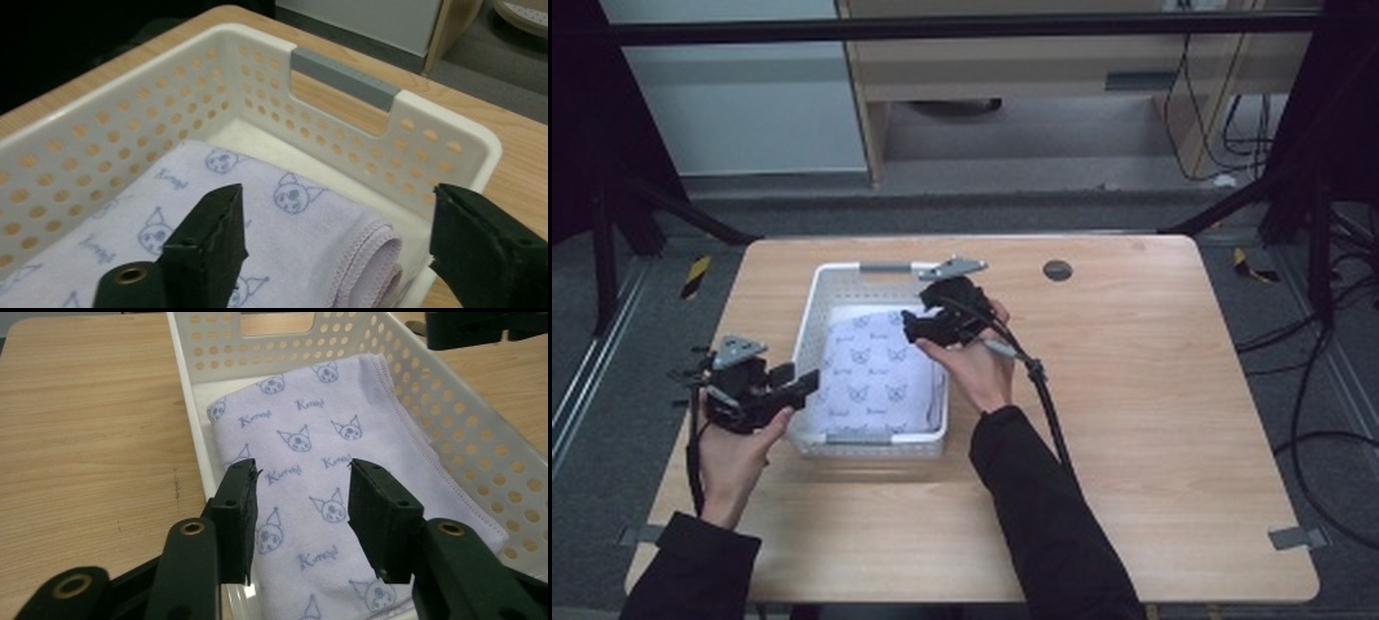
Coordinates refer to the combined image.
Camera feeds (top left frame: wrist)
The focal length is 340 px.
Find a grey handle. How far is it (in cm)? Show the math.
Location: (348, 80)
Edge pixels: (338, 89), (348, 66)
Apparent size = √((348 - 338)² + (89 - 66)²) = 25 px
True size ≈ 1.5 cm
Distance = focal length · true size / apparent size = 340 · 1.5 / 25 = 20.4 cm
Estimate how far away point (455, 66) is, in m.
1.356
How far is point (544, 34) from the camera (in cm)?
137.5
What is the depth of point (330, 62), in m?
0.217
